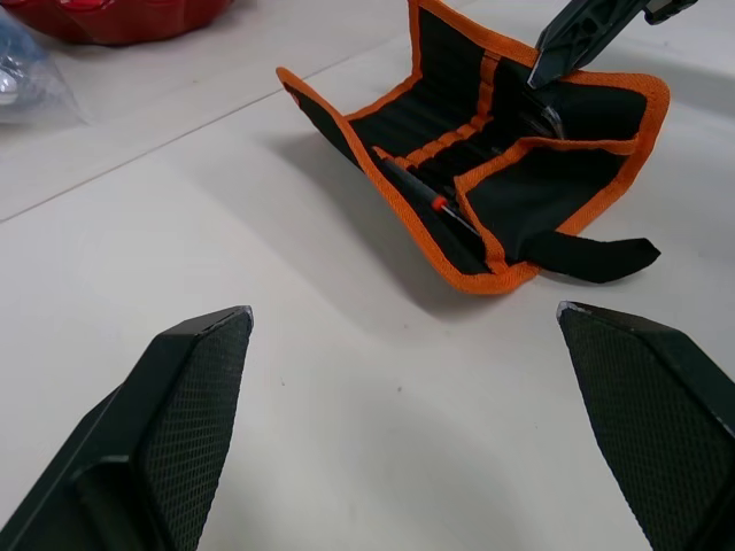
Question: Depth check: is point column 25, row 109 in front of point column 117, row 47 from the camera's point of view? Format: JSON
Answer: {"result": true}

Question: What's the range from the camera to point column 224, row 126 in millimetres? Format: JSON
Answer: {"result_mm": 300}

Question: Which is closer to the camera if you compare point column 67, row 177 and point column 512, row 274? Format: JSON
Answer: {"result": "point column 512, row 274"}

Question: Checking: how far is point column 706, row 509 from my camera right now in millimetres? Format: JSON
Answer: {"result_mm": 60}

Question: please estimate depth for point column 448, row 409
[millimetres] Format: JSON
Answer: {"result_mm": 160}

